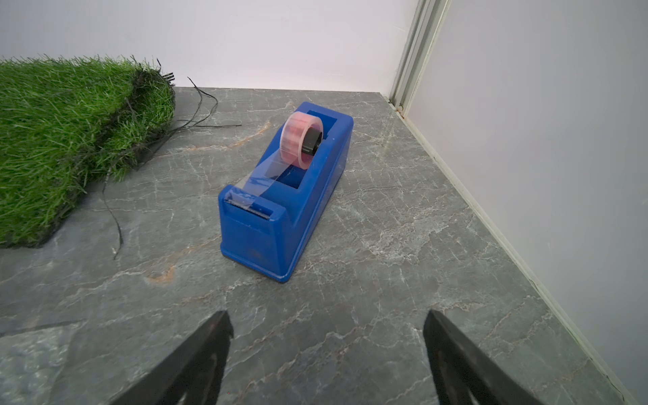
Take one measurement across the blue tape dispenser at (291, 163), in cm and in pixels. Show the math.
Physical span ≈ 16.0 cm
Edge pixels: (241, 263), (320, 106)
Span in the image = √((320 - 241)² + (263 - 106)²) = 176 px
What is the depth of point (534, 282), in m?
0.213
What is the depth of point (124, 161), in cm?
21.6
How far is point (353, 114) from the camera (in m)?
0.397
